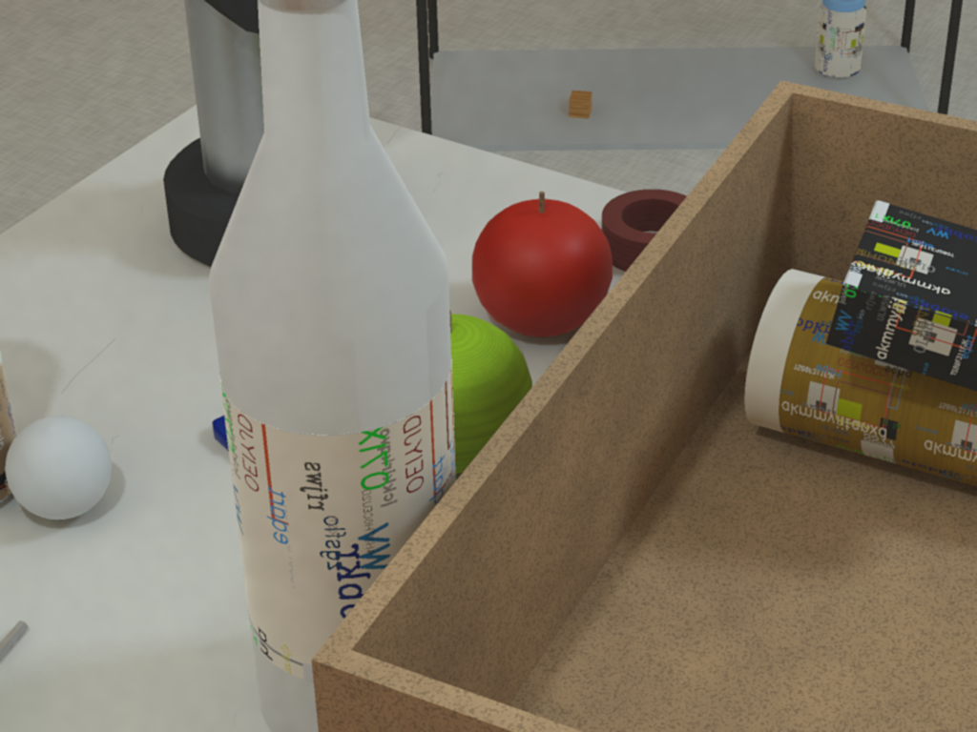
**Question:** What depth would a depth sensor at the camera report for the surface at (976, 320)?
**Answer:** roughly 0.737 m

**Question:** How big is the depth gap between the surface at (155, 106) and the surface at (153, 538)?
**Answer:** roughly 1.848 m

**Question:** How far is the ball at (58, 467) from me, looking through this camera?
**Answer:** roughly 0.790 m

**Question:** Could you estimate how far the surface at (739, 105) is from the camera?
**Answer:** roughly 2.608 m

